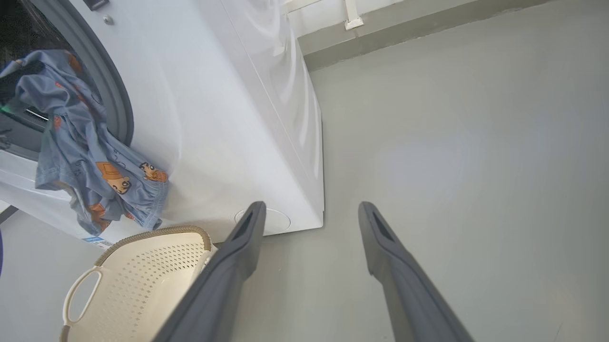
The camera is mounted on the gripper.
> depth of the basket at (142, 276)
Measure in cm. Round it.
51 centimetres
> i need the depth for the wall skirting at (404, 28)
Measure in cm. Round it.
80 centimetres
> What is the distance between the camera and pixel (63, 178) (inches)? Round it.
12 inches
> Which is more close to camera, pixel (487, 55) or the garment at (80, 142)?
The garment at (80, 142)
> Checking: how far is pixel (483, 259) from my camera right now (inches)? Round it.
14 inches
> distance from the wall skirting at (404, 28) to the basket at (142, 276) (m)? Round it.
1.06 metres
